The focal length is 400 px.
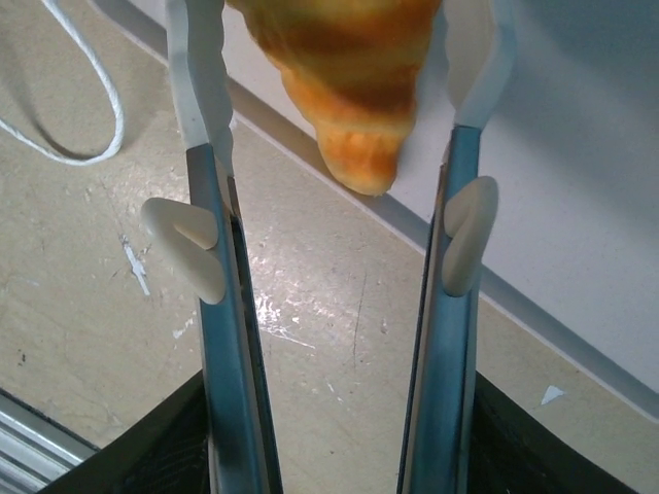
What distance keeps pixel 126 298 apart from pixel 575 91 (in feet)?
0.830

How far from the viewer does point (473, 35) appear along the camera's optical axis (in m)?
0.099

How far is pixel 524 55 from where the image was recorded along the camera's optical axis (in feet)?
0.540

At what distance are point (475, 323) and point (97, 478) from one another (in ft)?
0.213

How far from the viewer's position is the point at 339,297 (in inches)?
8.53

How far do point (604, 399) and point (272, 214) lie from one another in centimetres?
20.3

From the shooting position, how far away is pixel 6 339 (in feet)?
0.864

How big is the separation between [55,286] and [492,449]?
26.2 cm

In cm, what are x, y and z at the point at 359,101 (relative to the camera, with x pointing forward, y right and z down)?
(14.7, 1.1, -5.2)

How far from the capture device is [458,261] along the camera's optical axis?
0.075 m

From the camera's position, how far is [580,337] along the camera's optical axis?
0.666 feet

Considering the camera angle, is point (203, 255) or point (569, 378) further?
point (569, 378)

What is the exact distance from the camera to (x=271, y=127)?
0.185 metres

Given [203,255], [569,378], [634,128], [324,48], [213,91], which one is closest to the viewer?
[203,255]

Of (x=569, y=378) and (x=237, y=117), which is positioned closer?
(x=237, y=117)

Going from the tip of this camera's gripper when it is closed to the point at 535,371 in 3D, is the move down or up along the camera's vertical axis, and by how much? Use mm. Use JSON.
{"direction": "down", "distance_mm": 35}

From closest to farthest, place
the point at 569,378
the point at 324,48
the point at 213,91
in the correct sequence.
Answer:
the point at 213,91
the point at 324,48
the point at 569,378

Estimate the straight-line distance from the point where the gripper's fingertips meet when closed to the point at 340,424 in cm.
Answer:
17.0

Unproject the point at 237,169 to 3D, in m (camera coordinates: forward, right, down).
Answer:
(0.201, -0.046, -0.037)

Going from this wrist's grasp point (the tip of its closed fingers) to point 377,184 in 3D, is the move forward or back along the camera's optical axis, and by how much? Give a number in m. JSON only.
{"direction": "forward", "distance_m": 0.073}

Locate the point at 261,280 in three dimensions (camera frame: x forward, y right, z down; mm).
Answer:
(220, -37, 19)

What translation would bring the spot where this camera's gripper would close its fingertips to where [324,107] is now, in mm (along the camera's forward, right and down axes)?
(53, -3, -83)

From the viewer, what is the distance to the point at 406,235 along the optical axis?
0.194 metres

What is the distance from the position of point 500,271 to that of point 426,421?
0.475 feet

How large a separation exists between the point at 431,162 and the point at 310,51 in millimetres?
76

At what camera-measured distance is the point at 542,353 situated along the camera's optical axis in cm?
21.1
